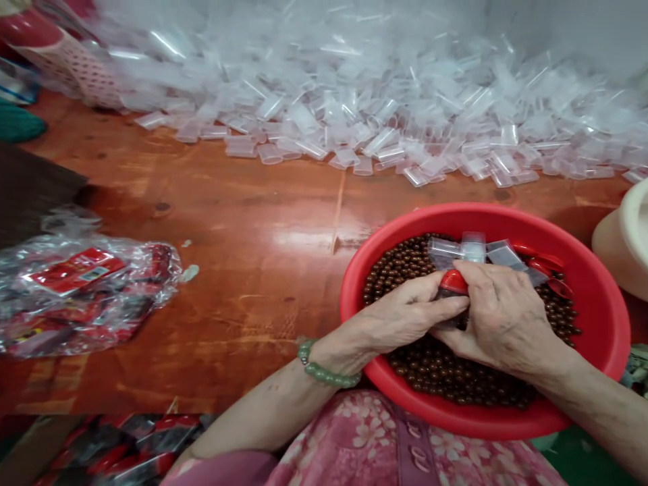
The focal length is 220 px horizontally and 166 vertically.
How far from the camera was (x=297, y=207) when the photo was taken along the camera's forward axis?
17.08 inches

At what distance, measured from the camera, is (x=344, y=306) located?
24.0 cm

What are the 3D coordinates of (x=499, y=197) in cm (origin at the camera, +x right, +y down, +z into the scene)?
(34.9, -12.5, 36.4)

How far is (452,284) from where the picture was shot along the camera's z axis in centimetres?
17.3

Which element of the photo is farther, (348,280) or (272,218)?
(272,218)

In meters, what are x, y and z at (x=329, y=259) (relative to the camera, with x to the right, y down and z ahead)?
(0.012, 0.036, 0.383)

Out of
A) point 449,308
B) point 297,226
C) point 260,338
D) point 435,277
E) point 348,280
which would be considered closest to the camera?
point 449,308

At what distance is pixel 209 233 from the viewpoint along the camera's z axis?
44.5 centimetres

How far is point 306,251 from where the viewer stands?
0.396 metres

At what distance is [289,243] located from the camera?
1.344 ft

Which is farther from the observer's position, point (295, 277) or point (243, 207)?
point (243, 207)

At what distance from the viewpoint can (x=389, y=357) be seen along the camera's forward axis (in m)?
0.226

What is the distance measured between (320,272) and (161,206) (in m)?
0.327

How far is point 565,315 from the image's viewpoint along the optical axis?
0.685 ft

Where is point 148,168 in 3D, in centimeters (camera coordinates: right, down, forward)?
(-31.1, -18.3, 52.2)

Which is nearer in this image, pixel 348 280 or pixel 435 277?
pixel 435 277

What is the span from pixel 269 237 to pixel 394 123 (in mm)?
381

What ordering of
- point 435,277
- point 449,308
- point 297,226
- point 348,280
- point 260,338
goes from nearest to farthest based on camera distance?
point 449,308, point 435,277, point 348,280, point 260,338, point 297,226

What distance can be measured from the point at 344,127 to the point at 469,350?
52.2 centimetres

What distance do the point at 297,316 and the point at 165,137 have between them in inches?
21.28

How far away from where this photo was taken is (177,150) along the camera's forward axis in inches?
21.06

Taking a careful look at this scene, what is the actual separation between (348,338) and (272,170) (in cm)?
43.8

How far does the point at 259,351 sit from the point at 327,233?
25.6cm
